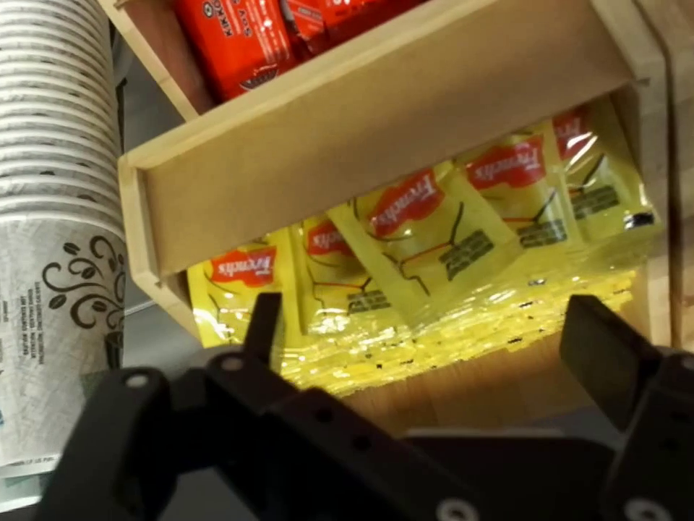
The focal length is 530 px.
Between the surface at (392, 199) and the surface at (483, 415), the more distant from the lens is the surface at (483, 415).
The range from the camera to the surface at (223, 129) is 0.19 m.
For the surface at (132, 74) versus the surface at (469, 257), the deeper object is the surface at (132, 74).
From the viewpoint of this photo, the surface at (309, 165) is 0.17 m away.
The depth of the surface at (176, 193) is 0.19 m.
